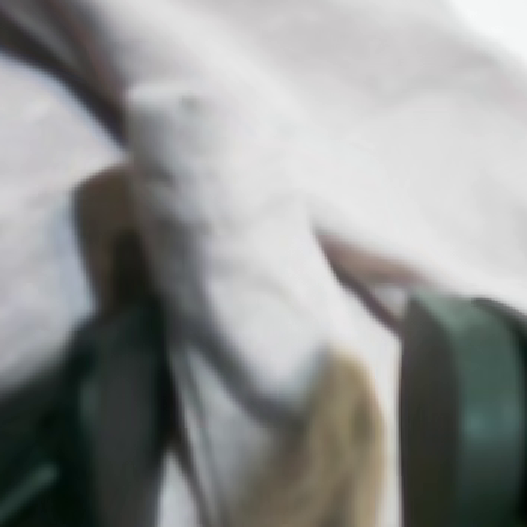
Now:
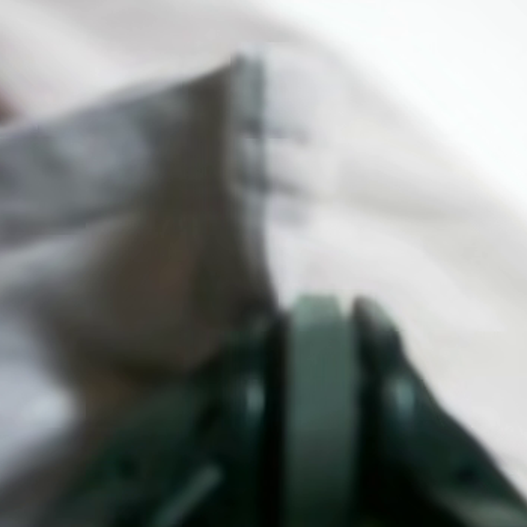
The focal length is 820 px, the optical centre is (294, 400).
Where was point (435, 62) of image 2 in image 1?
out of view
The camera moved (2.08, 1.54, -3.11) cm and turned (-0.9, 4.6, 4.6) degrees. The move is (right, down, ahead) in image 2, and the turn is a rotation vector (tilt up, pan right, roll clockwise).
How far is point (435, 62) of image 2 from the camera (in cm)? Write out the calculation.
Match in image 1: out of view, so can't triangulate
Depth ≈ 24.8 cm
